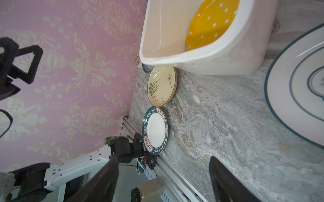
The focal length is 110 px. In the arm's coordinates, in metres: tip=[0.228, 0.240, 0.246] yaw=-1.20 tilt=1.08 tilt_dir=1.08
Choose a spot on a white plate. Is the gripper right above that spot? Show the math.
White plate: pixel (287, 97)
Spot straight below the gripper: (248, 143)
Error right in the picture ≈ 0.073 m
Error up in the picture ≈ 0.076 m
Picture right, in the arm's axes = (cos(yaw), sin(yaw)) = (cos(-1.20), sin(-1.20)) = (0.362, -0.932)
Picture up, in the arm's axes = (-sin(yaw), cos(yaw)) = (0.932, 0.362)
Move = error right × picture right + error up × picture up = 0.073 × (0.362, -0.932) + 0.076 × (0.932, 0.362) = (0.097, -0.041) m
New position = tip + move = (0.228, 0.240) + (0.097, -0.041) = (0.325, 0.199) m
Distance to move = √(0.097² + (-0.041)²) = 0.105 m
Lined up (within 0.02 m)? 0.105 ≥ 0.02, so no
